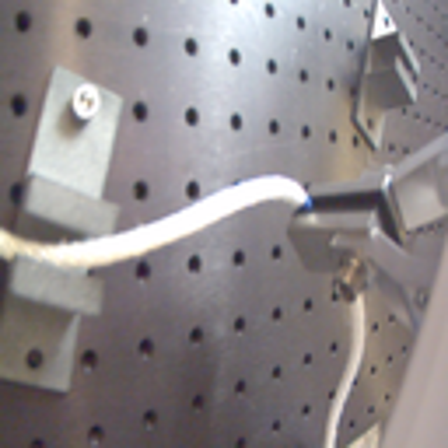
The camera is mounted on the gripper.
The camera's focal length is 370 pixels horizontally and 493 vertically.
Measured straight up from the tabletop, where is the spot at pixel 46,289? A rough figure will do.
3 centimetres
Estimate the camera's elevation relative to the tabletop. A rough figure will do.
14 centimetres
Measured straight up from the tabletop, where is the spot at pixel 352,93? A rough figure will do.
0 centimetres
